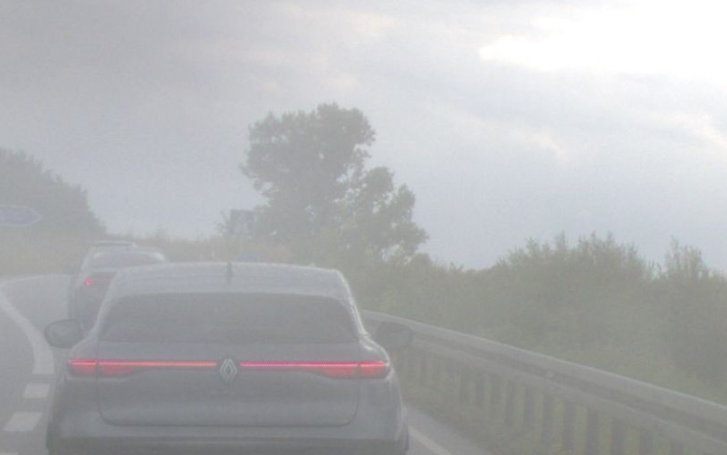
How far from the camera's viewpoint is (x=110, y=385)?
13806 millimetres

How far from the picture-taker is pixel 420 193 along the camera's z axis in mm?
13943

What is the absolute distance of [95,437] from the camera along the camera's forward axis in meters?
13.7

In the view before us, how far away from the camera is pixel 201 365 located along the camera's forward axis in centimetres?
1383

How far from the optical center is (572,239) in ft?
45.1

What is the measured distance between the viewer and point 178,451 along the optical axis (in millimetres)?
13736
